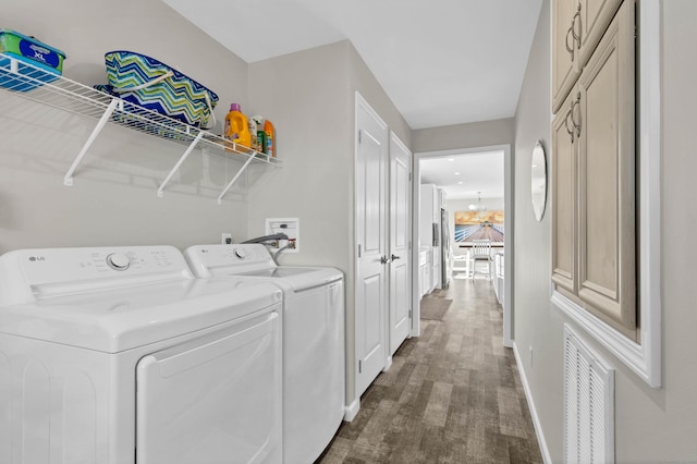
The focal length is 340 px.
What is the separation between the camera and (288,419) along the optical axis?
1.45 meters

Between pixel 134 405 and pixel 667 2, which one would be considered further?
pixel 134 405

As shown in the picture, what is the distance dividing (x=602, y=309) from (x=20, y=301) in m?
1.63

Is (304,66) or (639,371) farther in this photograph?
(304,66)

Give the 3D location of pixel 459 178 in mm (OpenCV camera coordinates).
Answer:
(2417, -1179, 7461)

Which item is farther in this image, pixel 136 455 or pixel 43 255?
pixel 43 255

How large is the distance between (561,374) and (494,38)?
1.96 meters

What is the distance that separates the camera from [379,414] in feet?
7.20

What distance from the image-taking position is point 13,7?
1211 mm

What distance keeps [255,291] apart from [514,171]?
10.1 ft

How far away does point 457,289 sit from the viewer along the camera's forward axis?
24.1 ft

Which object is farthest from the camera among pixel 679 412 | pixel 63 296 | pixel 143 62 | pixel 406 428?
pixel 406 428

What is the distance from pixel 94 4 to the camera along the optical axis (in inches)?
57.5

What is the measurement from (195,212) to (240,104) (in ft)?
2.78

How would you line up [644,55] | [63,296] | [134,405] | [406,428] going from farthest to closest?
1. [406,428]
2. [63,296]
3. [134,405]
4. [644,55]

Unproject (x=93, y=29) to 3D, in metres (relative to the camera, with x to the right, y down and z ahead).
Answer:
(-1.09, -0.86, 1.46)

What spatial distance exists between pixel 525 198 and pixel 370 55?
152 cm

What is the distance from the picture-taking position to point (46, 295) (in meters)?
1.09

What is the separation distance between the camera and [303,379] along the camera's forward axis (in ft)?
5.15

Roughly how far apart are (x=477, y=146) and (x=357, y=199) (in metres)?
2.10

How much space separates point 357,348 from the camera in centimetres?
226

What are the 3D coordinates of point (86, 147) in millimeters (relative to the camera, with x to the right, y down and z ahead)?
(-1017, -328, 1325)

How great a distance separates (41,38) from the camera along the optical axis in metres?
1.29
